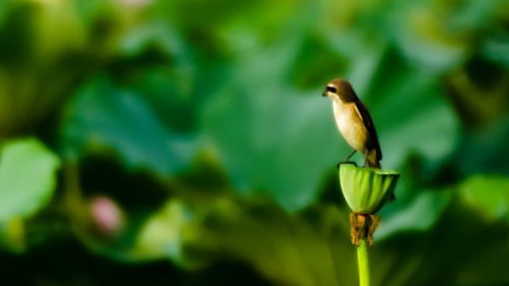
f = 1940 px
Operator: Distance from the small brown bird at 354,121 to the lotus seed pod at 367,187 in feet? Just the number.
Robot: 0.5
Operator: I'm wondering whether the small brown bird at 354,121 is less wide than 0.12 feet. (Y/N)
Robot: N
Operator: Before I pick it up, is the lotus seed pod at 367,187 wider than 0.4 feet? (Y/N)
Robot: N
